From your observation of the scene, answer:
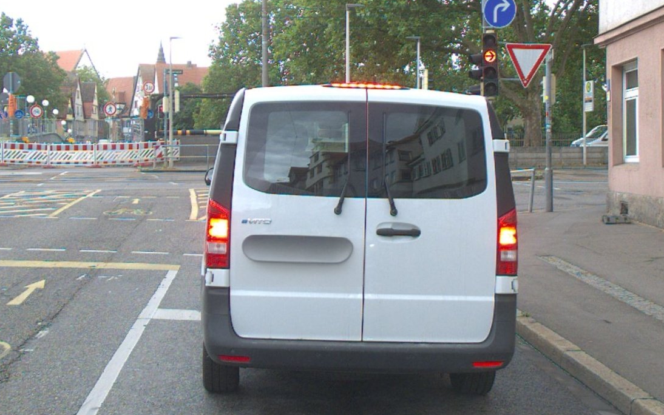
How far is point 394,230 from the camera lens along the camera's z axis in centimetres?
541

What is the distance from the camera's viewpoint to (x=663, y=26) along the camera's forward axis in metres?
16.3

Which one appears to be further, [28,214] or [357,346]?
[28,214]

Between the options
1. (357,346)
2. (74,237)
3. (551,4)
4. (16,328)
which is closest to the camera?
(357,346)

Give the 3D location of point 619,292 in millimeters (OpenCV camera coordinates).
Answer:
(2982, 837, 10296)

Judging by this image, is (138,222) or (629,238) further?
(138,222)

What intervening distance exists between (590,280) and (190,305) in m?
4.63

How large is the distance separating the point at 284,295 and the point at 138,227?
36.9 feet

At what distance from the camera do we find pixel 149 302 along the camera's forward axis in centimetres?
953

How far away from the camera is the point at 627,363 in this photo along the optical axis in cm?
704

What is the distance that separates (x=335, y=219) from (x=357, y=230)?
134 millimetres

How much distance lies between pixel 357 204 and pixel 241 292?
0.79 m

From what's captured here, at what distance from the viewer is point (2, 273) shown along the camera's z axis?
10970 mm

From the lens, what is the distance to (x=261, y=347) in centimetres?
538

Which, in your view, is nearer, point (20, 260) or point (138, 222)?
point (20, 260)

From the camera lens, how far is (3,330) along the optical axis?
800 centimetres

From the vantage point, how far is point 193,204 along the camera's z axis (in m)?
21.5

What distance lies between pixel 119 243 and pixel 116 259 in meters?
1.63

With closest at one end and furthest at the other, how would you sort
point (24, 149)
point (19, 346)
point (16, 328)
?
point (19, 346)
point (16, 328)
point (24, 149)

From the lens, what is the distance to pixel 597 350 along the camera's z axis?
7.30m

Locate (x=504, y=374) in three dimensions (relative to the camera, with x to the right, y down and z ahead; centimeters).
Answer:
(95, 88, 549)

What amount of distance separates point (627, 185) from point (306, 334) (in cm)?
1411

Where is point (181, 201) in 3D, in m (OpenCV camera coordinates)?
(-3.46, -0.14, 22.49)
